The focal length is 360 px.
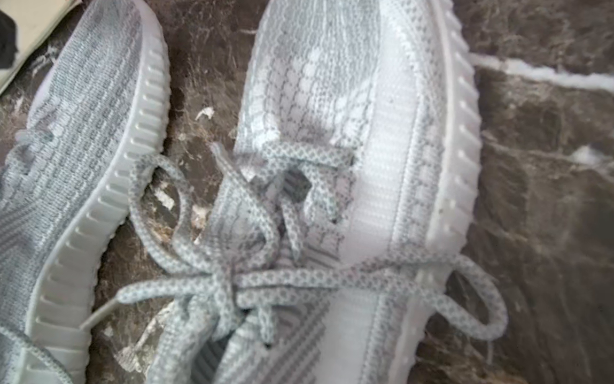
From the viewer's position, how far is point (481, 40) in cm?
15.1

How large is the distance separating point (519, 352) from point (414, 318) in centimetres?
4.3

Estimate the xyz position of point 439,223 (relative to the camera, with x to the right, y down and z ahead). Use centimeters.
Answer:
(4.2, 1.0, 11.5)

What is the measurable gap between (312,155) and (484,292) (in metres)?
0.070

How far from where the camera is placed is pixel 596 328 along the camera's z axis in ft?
0.373

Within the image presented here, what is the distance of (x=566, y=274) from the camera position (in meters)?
0.120

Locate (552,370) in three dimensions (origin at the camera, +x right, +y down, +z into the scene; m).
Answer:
(0.081, 0.055, 0.115)

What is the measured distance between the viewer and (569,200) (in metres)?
0.125

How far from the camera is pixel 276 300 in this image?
0.093 metres

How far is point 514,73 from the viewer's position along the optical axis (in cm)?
14.3

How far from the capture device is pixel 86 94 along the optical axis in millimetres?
190

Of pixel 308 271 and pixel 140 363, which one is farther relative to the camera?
pixel 140 363

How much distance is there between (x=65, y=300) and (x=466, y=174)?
200 millimetres

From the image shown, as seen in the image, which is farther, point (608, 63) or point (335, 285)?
point (608, 63)

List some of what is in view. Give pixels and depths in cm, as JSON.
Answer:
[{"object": "finished bow", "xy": [232, 284], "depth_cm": 9.2}]

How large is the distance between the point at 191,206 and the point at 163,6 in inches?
5.35

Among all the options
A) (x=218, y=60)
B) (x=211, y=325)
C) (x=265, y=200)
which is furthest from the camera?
(x=218, y=60)

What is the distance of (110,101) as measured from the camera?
191 mm
